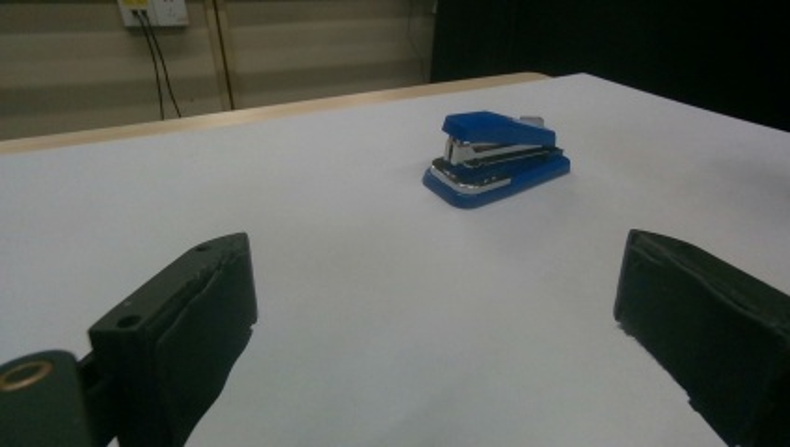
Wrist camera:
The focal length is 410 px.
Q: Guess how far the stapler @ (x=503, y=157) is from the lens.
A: around 12.6 in
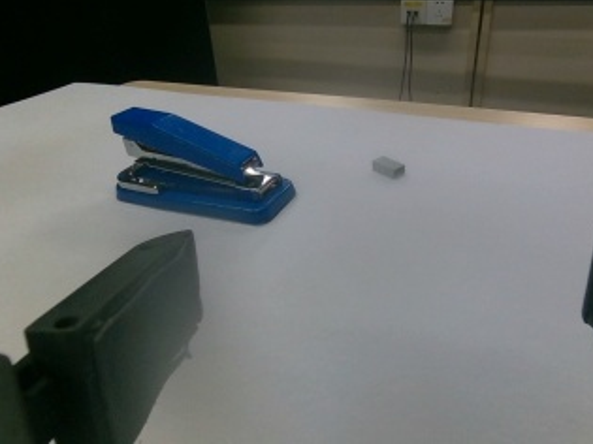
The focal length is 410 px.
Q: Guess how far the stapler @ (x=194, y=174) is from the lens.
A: around 11.2 in
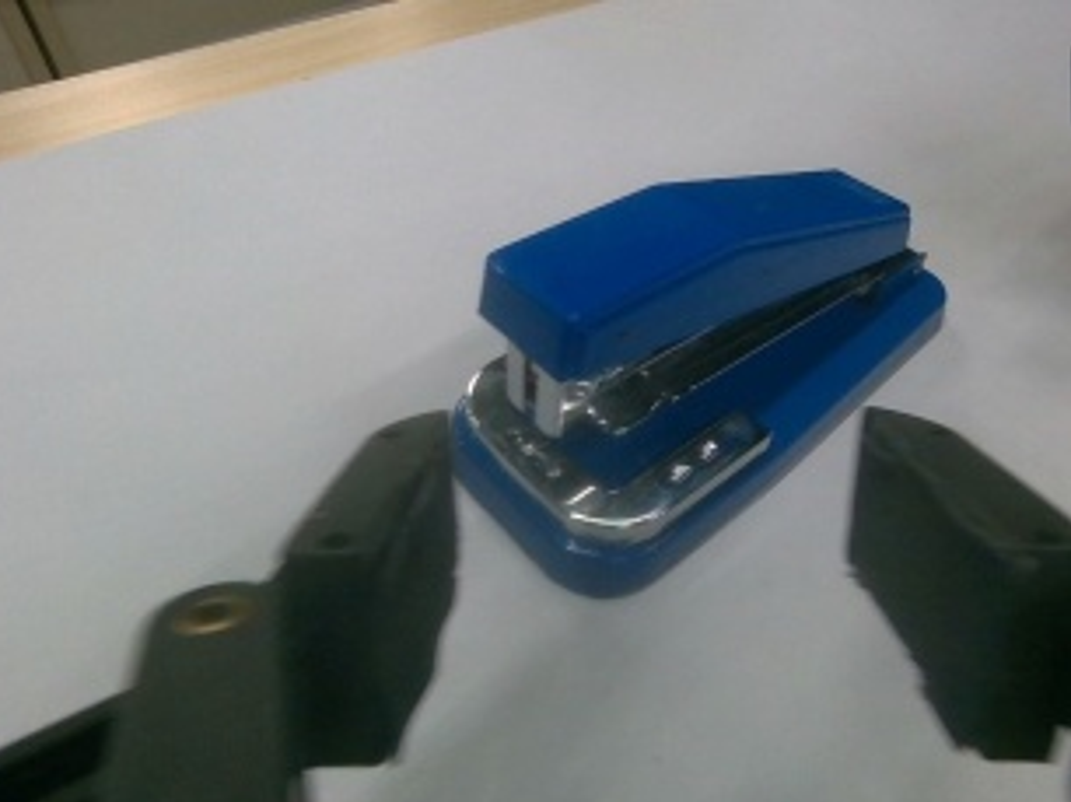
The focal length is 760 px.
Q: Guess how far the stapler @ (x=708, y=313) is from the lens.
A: around 5.5 in
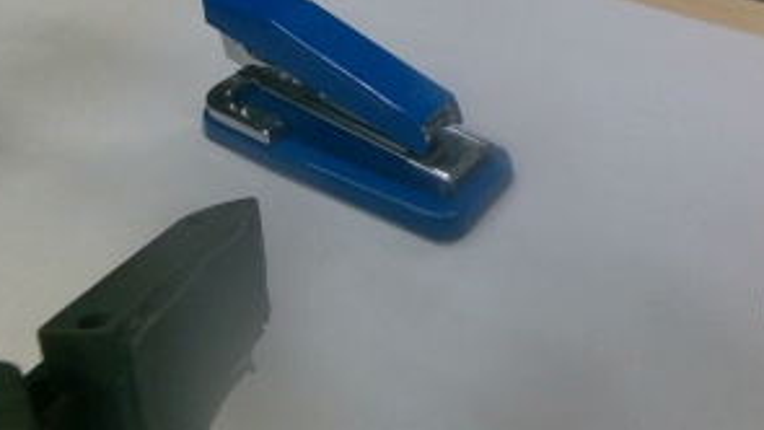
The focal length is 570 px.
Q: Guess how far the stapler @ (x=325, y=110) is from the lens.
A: around 8.6 in
